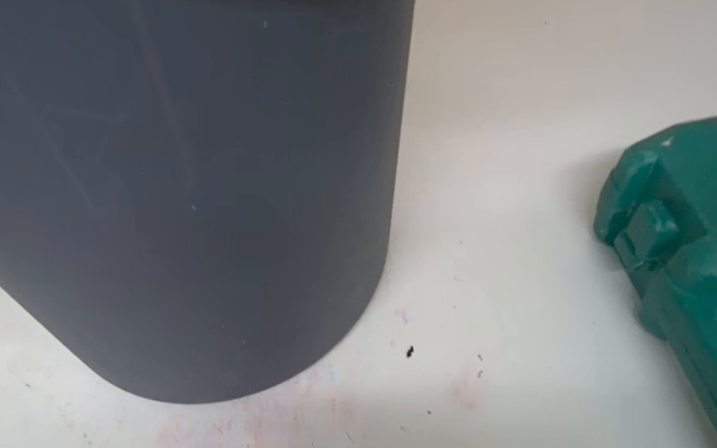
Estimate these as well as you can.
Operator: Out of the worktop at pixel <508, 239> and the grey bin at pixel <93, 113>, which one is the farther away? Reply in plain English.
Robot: Of the two, the worktop at pixel <508, 239> and the grey bin at pixel <93, 113>, the farther is the worktop.
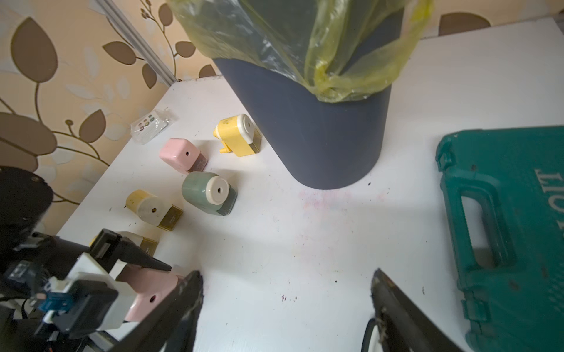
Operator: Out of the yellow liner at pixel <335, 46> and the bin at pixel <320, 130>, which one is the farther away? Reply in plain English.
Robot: Of the two, the yellow liner at pixel <335, 46> and the bin at pixel <320, 130>, the farther is the bin.
